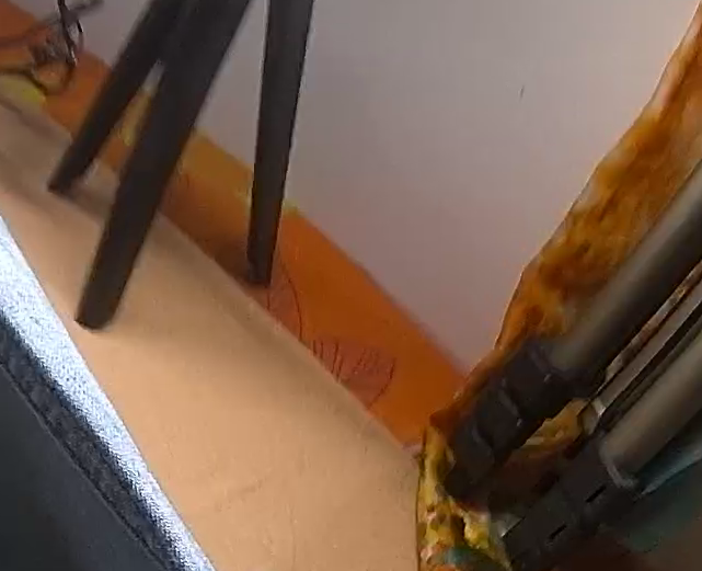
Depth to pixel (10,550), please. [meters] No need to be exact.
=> 0.16 meters from the camera.
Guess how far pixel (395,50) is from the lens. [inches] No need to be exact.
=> Estimated at 12 inches.
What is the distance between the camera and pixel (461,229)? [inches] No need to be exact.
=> Roughly 13 inches.
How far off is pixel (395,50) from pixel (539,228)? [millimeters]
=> My estimate is 108 millimeters.
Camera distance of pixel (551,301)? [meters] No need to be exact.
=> Around 0.27 meters.
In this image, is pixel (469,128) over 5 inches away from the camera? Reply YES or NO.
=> YES.
